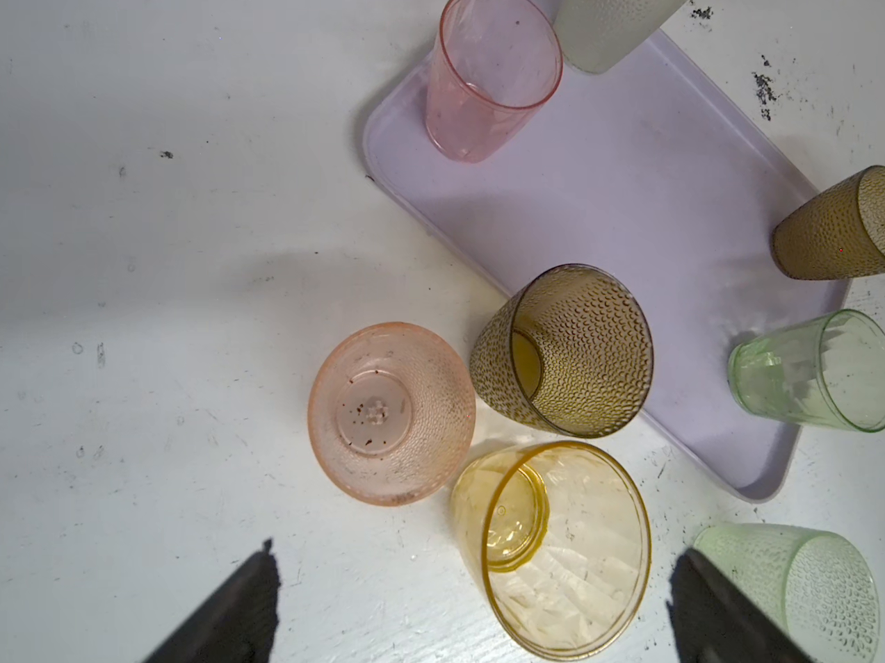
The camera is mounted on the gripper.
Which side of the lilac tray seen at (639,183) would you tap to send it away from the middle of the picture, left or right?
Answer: left
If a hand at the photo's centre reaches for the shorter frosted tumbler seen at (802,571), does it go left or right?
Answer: right
